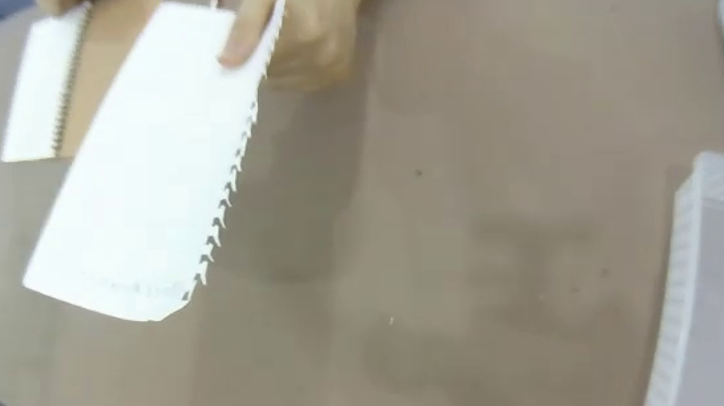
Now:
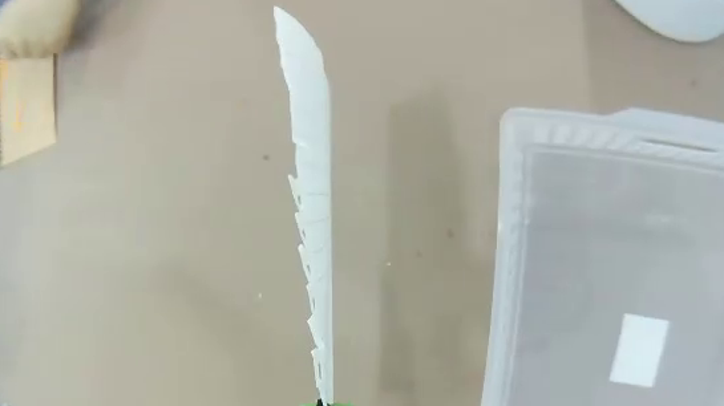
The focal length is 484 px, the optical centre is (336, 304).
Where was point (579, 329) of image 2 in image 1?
[710, 373]
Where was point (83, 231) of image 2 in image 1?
hidden
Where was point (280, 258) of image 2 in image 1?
[421, 282]
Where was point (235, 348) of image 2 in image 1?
[348, 378]
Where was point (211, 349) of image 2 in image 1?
[317, 378]
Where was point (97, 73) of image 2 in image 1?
hidden
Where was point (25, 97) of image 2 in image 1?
[114, 78]
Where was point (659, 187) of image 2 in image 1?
out of view
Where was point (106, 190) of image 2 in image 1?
hidden
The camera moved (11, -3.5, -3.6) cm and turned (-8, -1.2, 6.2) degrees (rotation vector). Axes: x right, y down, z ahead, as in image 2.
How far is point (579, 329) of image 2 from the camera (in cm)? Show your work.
Match in image 1: (710, 373)
Lens distortion: too large to triangulate
Depth: about 30.6 cm
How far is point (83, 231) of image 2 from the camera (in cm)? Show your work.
Match in image 1: hidden, so can't triangulate
Depth: about 46.4 cm
